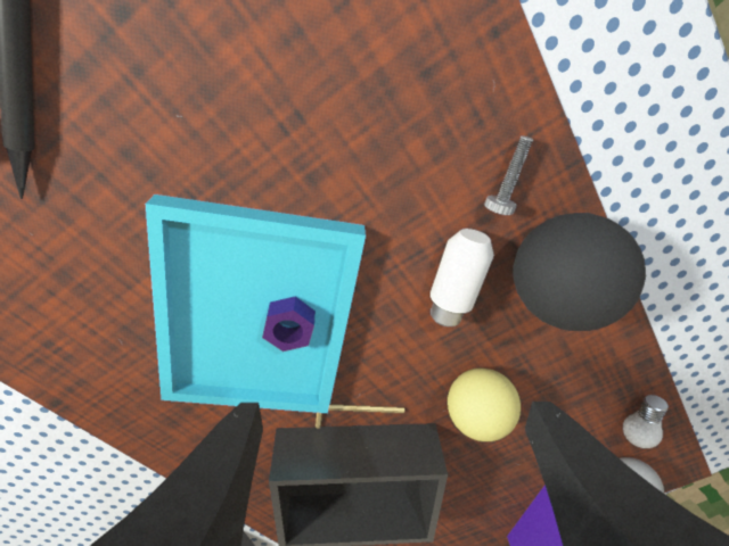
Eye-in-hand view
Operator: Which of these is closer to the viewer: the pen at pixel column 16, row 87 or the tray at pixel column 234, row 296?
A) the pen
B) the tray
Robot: A) the pen
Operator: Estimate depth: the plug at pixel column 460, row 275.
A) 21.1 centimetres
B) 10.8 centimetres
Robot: A) 21.1 centimetres
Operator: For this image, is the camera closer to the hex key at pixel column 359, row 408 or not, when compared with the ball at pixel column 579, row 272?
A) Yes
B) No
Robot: B) No
